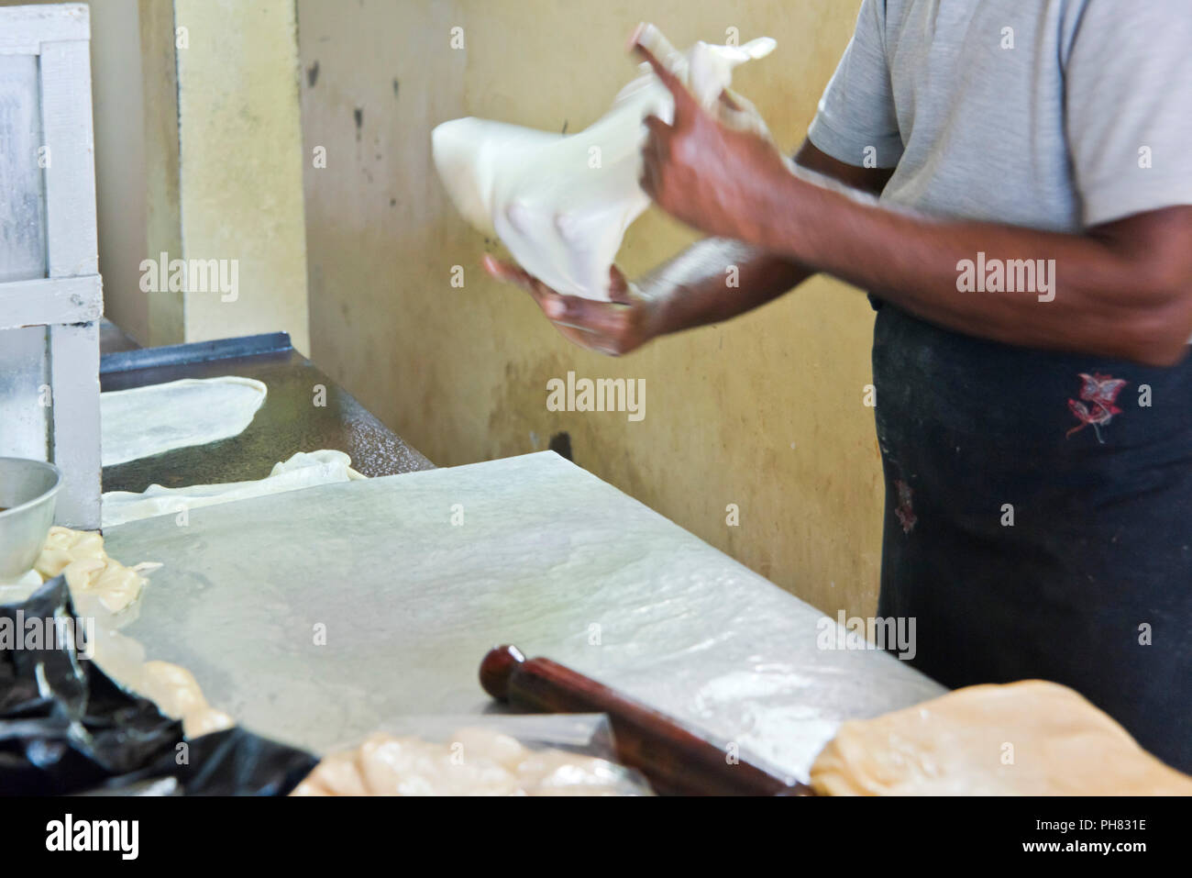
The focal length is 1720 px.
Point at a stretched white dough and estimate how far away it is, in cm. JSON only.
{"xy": [579, 168], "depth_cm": 152.3}
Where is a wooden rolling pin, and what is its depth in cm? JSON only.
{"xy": [631, 729], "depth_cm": 123.6}
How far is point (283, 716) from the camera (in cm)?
134.7
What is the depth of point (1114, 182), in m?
1.359
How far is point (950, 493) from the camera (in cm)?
162.7
